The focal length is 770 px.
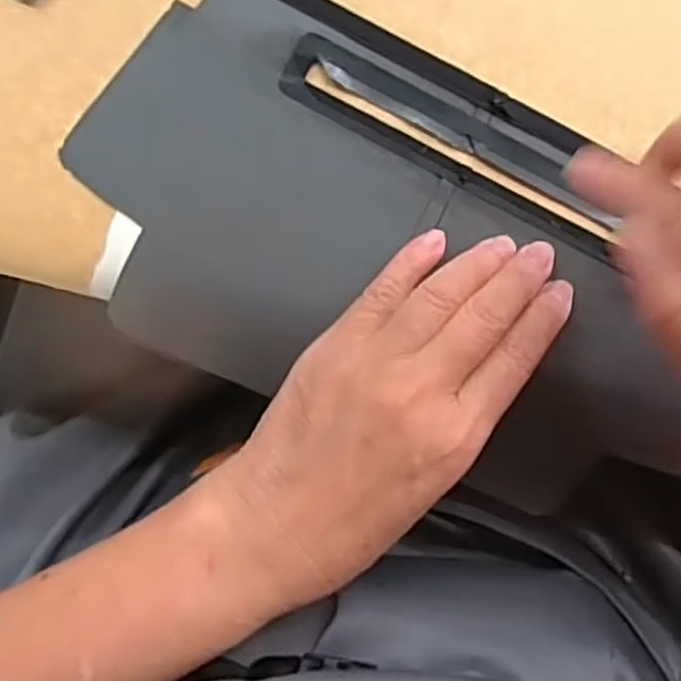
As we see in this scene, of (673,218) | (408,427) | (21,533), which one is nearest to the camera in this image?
(673,218)

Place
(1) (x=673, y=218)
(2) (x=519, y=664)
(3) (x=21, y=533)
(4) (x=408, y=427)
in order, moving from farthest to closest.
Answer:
(3) (x=21, y=533), (2) (x=519, y=664), (4) (x=408, y=427), (1) (x=673, y=218)

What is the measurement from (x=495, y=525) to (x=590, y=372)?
0.091 meters

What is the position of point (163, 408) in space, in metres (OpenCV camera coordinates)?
(-0.091, 0.033, 0.445)

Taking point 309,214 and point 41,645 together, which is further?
point 309,214

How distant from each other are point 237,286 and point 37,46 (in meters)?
0.126

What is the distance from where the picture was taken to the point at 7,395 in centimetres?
47.6

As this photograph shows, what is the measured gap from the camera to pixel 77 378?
457mm

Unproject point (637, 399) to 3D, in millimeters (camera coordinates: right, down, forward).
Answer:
(131, 26, 327)

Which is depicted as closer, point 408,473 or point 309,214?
point 408,473

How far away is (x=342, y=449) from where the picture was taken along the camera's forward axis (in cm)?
28.2

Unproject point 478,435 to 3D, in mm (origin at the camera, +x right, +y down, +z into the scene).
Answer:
(52, 34, 284)

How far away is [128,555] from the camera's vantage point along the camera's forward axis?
0.948 feet

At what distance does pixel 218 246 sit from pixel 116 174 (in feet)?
0.163

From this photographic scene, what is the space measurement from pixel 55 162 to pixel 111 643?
7.19 inches

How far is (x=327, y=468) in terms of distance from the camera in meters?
0.283

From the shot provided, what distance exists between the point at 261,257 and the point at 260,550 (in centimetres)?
11.9

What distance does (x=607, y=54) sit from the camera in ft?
1.013

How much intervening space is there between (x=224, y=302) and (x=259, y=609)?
4.80 inches

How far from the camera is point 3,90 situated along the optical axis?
33.1cm

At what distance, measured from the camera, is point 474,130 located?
315 millimetres

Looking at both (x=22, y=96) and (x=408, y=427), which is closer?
(x=408, y=427)

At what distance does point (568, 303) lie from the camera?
31.3cm
